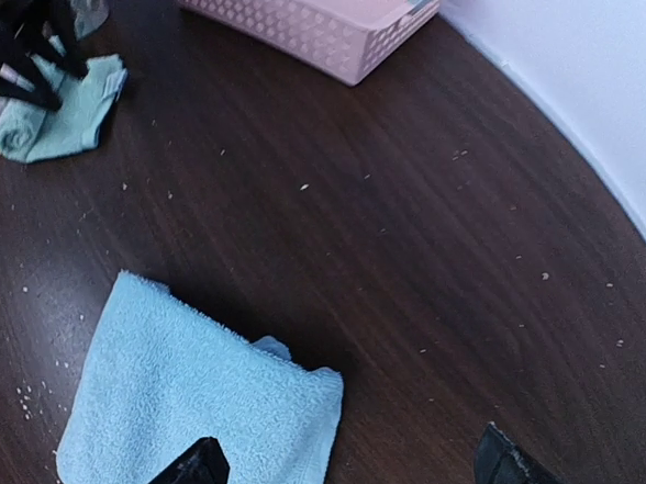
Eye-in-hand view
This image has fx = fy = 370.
Horizontally speaking, would a leftward step take the gripper toward the towel at (169, 379)? Answer yes or no. Yes.
To reach the towel at (169, 379), which way would the pink perforated basket at (345, 37) need to slide across the image, right or left? left
in the photo, does the pink perforated basket at (345, 37) have to go down or up to get to the towel at (169, 379)? down
Moving the gripper 17 centimeters ahead, are its fingertips left short of the pink perforated basket at (345, 37)? Answer yes or no. Yes.
